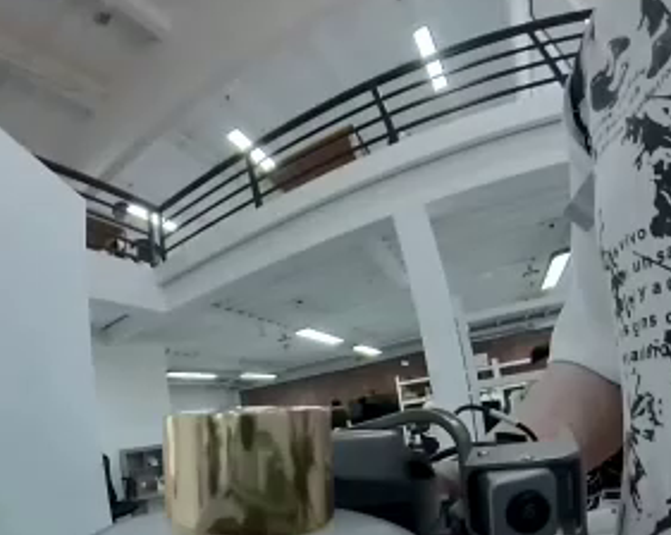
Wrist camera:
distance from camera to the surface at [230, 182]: 3.72 m
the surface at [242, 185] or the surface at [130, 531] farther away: The surface at [242, 185]
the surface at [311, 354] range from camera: 5.32 m
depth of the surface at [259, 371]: 5.21 m
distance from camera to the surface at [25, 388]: 0.74 m
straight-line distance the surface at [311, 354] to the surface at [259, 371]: 0.84 m
